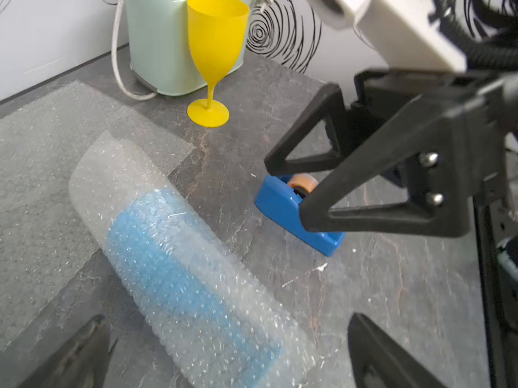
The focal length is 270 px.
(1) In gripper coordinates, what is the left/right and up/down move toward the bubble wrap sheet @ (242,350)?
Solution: 0.4 in to the right and 4.5 in down
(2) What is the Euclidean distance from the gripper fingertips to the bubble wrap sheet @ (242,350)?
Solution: 5.1 in
